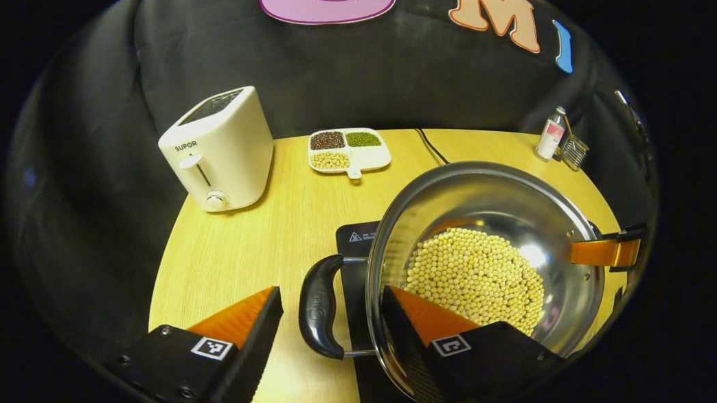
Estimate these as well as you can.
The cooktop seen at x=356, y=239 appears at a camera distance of 0.23 m.
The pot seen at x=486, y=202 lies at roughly 0.21 m from the camera.
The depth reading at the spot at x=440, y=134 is 0.50 m.
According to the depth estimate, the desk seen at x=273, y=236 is 0.27 m from the camera.
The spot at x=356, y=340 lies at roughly 0.16 m from the camera.
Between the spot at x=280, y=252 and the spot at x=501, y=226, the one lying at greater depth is the spot at x=280, y=252.
